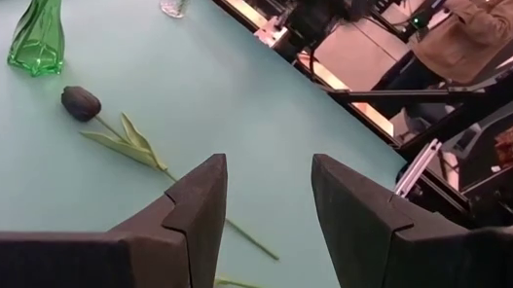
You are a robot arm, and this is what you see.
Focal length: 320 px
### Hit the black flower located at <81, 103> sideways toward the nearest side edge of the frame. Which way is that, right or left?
left

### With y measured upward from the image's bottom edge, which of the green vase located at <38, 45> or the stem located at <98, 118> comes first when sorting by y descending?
the green vase

